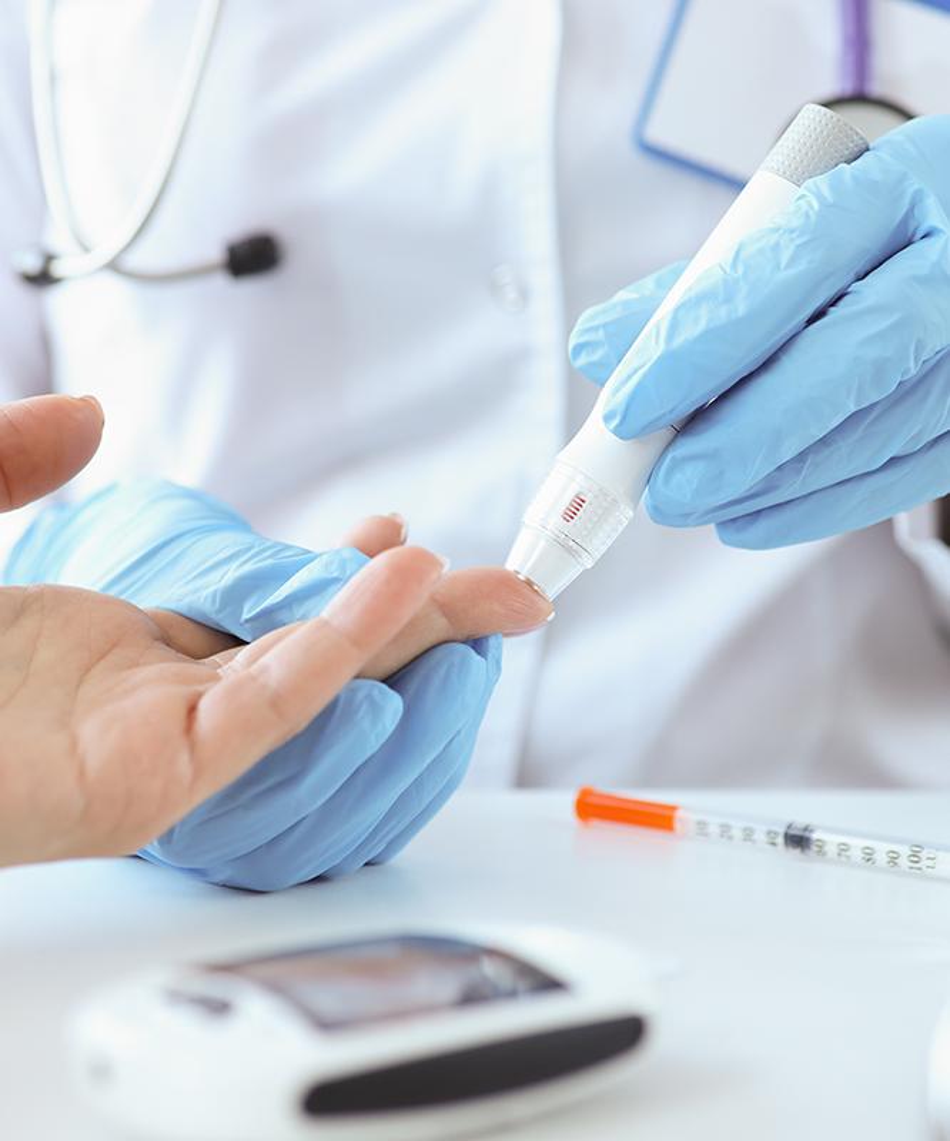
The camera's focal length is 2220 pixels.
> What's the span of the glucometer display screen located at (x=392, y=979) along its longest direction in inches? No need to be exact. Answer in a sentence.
Judging from the image, the glucometer display screen located at (x=392, y=979) is about 2 inches long.
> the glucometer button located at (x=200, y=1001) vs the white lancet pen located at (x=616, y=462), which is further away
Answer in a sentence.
Of the glucometer button located at (x=200, y=1001) and the white lancet pen located at (x=616, y=462), the one sitting further away is the white lancet pen.
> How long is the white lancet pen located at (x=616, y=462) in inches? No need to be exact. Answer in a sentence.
Physically, the white lancet pen located at (x=616, y=462) is about 4 inches in length.
